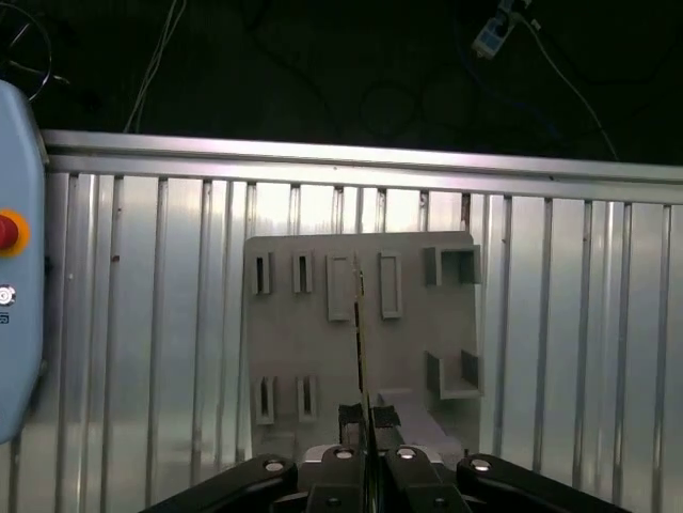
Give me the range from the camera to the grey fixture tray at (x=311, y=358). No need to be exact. 38 centimeters
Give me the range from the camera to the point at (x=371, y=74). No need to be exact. 123 centimeters
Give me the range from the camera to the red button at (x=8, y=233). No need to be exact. 32 centimeters
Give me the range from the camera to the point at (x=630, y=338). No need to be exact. 40 centimeters
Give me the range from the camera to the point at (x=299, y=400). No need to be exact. 36 centimeters
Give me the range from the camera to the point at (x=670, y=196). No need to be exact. 40 centimeters
